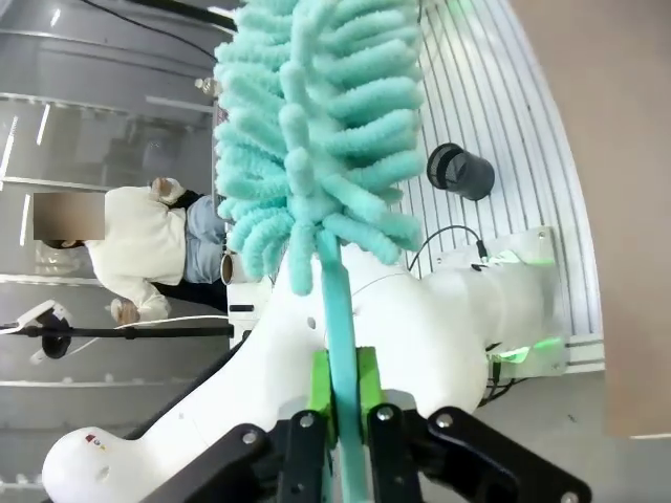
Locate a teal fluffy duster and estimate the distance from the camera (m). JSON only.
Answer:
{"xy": [315, 136], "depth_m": 0.109}

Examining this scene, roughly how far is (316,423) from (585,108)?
1.570 feet

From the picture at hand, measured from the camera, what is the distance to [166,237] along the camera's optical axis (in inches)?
74.00

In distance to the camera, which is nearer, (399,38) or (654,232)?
(399,38)

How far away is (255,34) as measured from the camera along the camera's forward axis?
11.2 centimetres

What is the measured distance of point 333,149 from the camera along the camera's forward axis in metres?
0.111

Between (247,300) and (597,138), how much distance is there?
1.007 meters

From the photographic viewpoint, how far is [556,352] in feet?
1.628

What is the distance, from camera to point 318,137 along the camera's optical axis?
110mm

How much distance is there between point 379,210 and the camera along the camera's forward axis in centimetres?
10.8

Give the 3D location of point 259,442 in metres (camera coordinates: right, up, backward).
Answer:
(-0.017, -0.047, -0.091)

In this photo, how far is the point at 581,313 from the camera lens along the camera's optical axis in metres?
0.476

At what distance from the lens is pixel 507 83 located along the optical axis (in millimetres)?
609

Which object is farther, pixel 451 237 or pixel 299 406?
pixel 451 237

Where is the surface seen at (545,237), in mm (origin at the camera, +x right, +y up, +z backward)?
(338, 39, -519)

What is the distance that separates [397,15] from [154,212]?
2001 millimetres

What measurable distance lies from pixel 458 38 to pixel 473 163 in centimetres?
35.2
